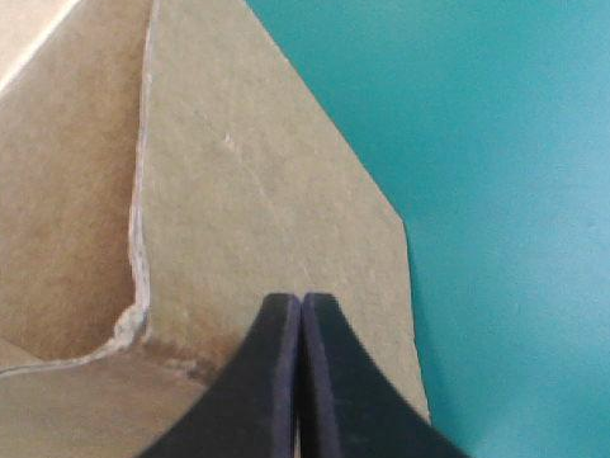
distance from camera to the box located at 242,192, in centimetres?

About 14.8 cm.

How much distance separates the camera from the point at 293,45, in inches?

About 13.0 in.

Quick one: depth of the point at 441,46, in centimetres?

About 29.0 cm.

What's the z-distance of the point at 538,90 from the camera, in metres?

About 0.266 m.

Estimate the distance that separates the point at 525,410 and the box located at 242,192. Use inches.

About 6.2 in.

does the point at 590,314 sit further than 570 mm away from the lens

No.

